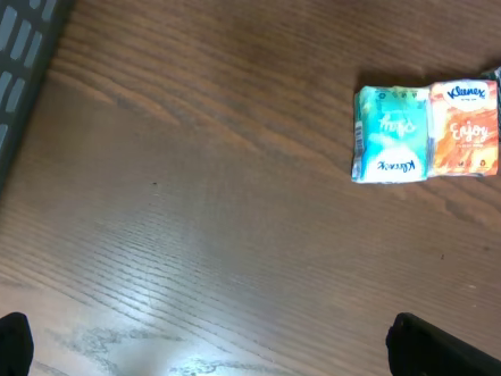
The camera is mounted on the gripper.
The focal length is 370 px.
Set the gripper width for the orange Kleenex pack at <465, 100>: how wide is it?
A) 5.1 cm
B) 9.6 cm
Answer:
A)
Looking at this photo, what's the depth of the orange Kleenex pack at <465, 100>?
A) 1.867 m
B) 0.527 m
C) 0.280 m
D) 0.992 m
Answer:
C)
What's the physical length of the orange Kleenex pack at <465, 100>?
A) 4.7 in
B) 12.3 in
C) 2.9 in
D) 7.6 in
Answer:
C)
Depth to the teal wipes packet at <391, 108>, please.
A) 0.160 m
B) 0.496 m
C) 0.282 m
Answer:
C)
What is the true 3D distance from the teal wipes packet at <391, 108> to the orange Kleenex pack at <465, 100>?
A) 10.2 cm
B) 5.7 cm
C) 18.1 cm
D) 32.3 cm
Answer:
B)
